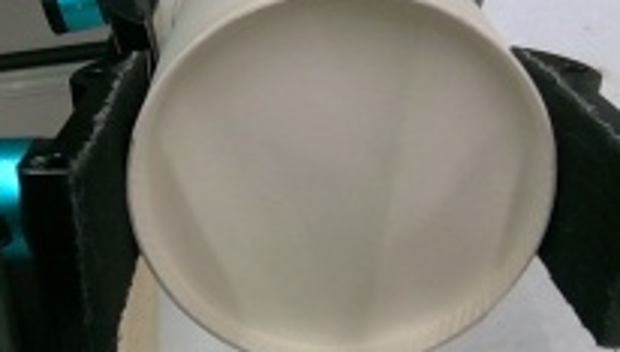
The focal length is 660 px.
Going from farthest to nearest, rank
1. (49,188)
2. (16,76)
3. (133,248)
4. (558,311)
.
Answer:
(16,76) → (558,311) → (133,248) → (49,188)

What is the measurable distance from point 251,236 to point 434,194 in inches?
0.97

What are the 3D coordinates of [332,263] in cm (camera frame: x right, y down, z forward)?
(0.3, 1.2, 8.9)

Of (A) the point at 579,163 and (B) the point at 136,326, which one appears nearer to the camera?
(A) the point at 579,163

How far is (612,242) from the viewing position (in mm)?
79

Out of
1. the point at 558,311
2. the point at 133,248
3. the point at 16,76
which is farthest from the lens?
the point at 16,76

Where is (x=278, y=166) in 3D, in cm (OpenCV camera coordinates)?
(-0.4, -0.1, 8.3)

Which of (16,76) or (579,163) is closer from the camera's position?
(579,163)

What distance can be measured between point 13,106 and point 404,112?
147.8cm

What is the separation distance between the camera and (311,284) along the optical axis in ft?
0.297

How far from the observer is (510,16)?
35.1cm

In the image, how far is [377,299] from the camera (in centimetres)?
9.2

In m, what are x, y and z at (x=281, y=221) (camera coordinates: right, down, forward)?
(-0.004, 0.006, 0.087)

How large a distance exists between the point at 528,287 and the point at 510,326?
0.017 m

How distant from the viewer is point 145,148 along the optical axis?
0.082 metres

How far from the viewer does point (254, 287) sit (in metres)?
0.091

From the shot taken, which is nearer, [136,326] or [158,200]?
[158,200]

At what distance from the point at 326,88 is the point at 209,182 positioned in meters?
0.020

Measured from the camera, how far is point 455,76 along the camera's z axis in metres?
0.079

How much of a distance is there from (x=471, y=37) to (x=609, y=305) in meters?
0.037

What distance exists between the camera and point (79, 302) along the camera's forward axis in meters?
0.076

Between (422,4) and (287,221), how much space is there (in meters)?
0.032

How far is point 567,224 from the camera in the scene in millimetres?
89
